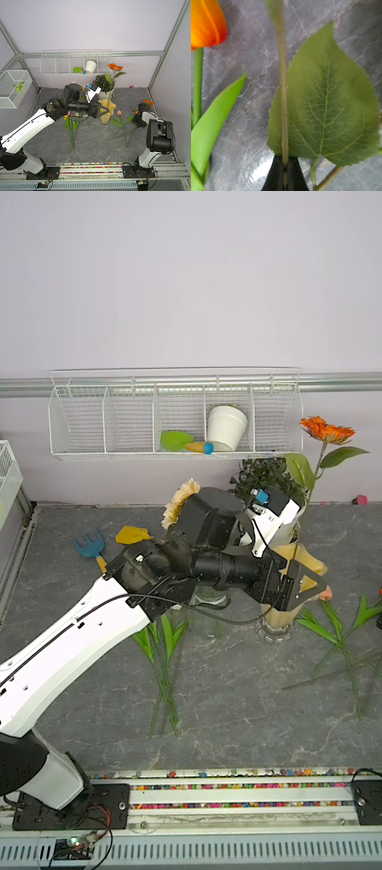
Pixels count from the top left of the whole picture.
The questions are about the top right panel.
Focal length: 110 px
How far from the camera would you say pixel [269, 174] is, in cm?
Estimated at 6.9 centimeters.

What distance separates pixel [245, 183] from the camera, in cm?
Roughly 10.8 centimeters from the viewpoint.

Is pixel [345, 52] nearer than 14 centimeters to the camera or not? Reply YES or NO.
YES

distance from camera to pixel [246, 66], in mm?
84 millimeters.

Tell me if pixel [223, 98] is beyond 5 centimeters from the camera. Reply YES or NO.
YES

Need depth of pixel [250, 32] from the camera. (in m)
Around 0.079 meters.

